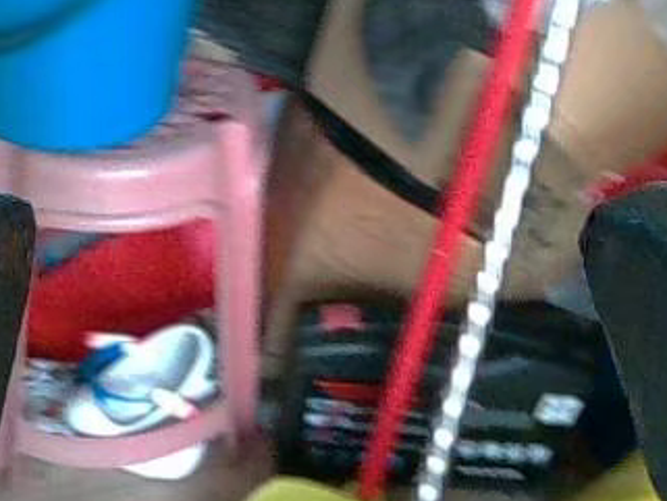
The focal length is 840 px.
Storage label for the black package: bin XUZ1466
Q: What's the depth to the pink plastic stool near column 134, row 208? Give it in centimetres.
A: The image puts the pink plastic stool near column 134, row 208 at a depth of 73.6 cm.
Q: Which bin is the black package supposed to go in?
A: The black package should go in bin XUZ1466.
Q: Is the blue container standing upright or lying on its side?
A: It appears to be standing upright.
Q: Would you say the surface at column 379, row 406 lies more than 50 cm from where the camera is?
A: yes
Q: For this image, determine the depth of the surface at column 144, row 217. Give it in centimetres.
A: The distance between the lens and the surface at column 144, row 217 is 74.5 cm.
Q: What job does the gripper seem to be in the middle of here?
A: It isn't clear, but it seems to be moving around a cluttered area of household items.
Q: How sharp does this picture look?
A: Blurry and low resolution
